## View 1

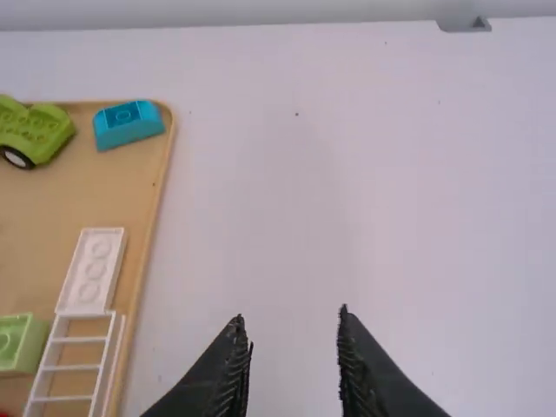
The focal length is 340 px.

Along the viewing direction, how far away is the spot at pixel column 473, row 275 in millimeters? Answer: Around 246 mm
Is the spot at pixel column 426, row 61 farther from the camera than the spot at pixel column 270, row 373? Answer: Yes
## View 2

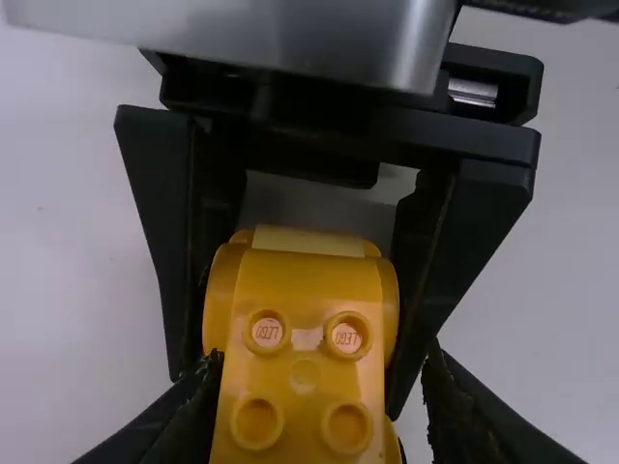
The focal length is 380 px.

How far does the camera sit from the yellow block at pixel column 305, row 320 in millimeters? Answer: Around 84 mm
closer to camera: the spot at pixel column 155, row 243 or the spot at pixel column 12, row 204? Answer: The spot at pixel column 155, row 243
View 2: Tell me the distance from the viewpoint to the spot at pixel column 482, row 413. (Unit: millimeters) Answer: Around 64 mm
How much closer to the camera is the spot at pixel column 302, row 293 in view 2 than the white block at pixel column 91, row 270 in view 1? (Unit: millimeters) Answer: 151 mm
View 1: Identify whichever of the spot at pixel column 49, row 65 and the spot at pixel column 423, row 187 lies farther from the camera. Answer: The spot at pixel column 49, row 65
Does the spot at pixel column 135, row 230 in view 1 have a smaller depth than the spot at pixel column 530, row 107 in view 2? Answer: No
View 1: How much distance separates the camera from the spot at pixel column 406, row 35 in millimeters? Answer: Around 425 mm
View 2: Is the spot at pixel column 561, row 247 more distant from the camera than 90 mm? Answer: Yes
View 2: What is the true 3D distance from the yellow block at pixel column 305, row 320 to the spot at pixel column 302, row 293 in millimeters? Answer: Around 6 mm
